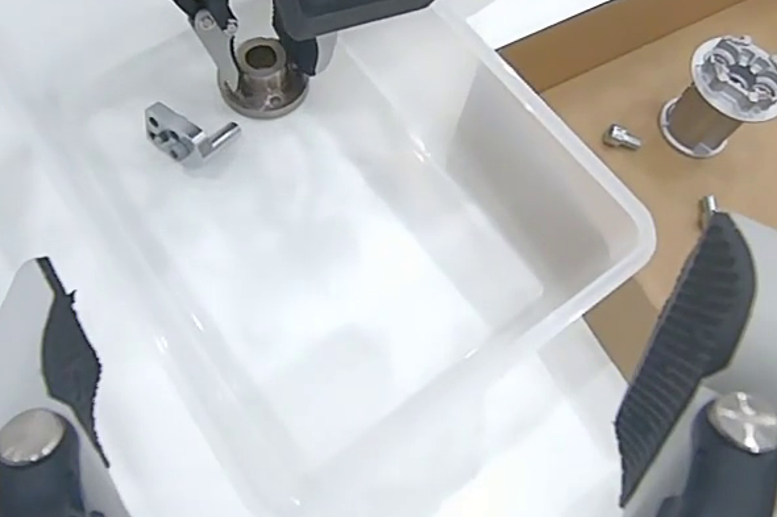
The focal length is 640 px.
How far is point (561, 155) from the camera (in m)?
0.291
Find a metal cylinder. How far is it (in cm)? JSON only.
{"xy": [739, 80], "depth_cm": 35.5}
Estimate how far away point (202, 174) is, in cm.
36.1
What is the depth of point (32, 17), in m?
0.344
